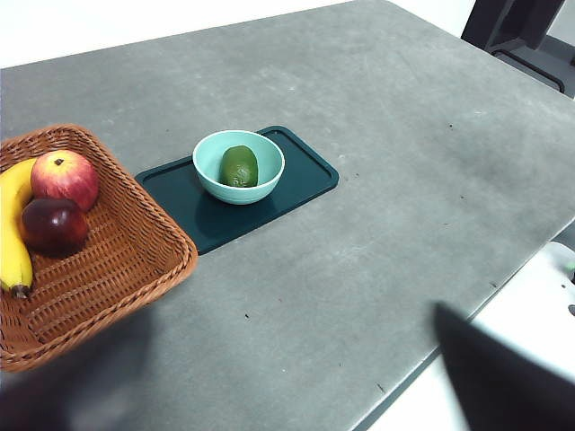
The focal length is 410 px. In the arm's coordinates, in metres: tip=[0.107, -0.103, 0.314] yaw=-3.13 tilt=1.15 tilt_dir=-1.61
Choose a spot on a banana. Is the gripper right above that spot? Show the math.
Banana: at (11, 225)
Where the gripper would land: below the picture
Error right in the picture ≈ -0.274 m
Error up in the picture ≈ 0.235 m
Picture right, in the arm's axes = (cos(yaw), sin(yaw)) = (cos(-3.13), sin(-3.13)) = (-1.000, -0.012)
Picture up, in the arm's axes = (-sin(yaw), cos(yaw)) = (0.012, -1.000)
Move = error right × picture right + error up × picture up = -0.274 × (-1.000, -0.012) + 0.235 × (0.012, -1.000) = (0.277, -0.232) m
New position = tip + move = (0.107, -0.103) + (0.277, -0.232) = (0.384, -0.335) m
Length of the move = √(0.277² + (-0.232)²) = 0.361 m
Lined up (within 0.02 m)? 0.361 ≥ 0.02, so no
